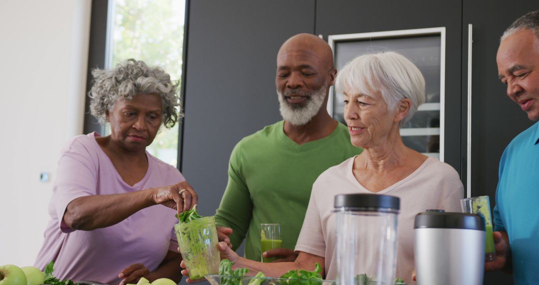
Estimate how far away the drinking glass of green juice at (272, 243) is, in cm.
176.9
